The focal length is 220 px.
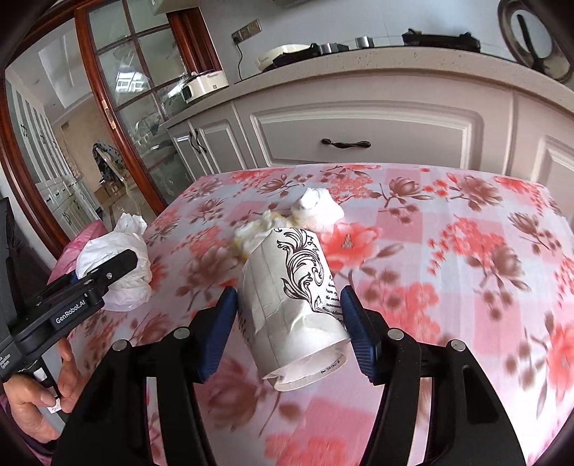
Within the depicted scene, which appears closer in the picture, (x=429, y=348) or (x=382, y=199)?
(x=429, y=348)

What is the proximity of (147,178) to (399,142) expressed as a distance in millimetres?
1399

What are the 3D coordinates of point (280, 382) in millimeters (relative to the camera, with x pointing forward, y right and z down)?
(91, -4, 70)

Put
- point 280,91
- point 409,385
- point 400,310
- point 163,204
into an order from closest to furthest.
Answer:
1. point 409,385
2. point 400,310
3. point 280,91
4. point 163,204

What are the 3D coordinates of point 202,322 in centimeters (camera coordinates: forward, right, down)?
(8.3, -3.6, 3.5)

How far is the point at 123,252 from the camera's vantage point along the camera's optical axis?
0.148 metres

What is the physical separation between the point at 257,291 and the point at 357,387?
0.349 ft

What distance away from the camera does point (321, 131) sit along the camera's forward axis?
479 millimetres

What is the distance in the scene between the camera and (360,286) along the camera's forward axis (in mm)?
186

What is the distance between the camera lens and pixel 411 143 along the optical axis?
1.167ft

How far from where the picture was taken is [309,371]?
0.095 metres

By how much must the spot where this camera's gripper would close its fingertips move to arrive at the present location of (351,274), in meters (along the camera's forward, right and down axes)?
(0.070, 0.056, -0.002)

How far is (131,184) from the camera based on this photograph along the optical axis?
204.6cm

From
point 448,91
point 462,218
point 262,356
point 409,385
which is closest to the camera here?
point 409,385

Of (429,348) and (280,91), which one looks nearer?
(429,348)

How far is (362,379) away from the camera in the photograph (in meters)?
0.127

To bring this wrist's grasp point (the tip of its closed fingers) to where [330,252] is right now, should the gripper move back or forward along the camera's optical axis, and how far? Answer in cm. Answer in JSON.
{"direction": "forward", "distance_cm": 9.7}

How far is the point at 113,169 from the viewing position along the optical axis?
1809mm

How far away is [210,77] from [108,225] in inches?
116.26

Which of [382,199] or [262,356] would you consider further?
[382,199]

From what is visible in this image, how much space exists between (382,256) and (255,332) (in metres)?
0.158

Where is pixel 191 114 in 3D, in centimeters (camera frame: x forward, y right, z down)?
(74.7, -40.5, -50.8)

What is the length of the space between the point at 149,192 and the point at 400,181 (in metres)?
1.424

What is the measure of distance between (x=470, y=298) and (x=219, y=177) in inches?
20.28

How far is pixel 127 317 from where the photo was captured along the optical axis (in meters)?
0.233

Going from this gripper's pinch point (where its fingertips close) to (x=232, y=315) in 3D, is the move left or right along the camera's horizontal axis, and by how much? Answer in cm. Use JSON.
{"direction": "left", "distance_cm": 2.9}

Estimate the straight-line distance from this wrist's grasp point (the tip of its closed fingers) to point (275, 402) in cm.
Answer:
8.6
